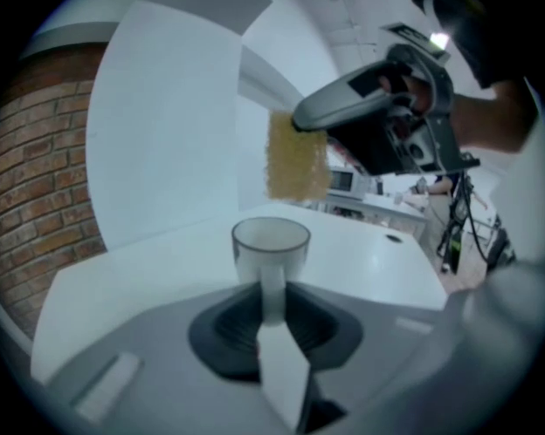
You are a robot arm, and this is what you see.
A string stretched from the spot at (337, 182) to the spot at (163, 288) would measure 1166 millimetres.
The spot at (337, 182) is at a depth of 998 millimetres.
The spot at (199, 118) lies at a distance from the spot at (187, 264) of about 363 millimetres.
